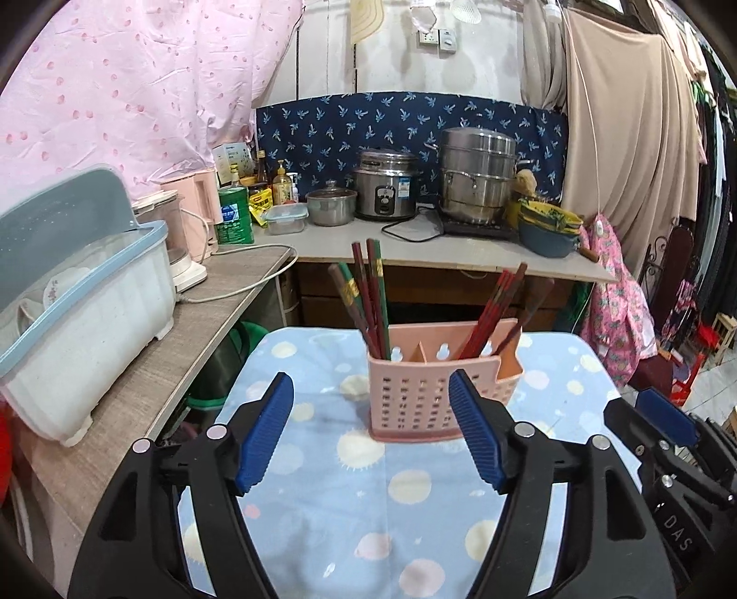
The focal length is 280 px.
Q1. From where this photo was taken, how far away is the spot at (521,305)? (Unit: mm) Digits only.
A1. 912

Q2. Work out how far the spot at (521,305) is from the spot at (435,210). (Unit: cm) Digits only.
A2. 57.7

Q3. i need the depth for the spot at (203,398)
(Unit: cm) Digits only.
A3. 57.2

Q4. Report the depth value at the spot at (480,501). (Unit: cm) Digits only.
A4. 25.1

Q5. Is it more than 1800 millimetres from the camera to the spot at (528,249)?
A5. no

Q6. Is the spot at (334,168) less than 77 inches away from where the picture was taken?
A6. yes

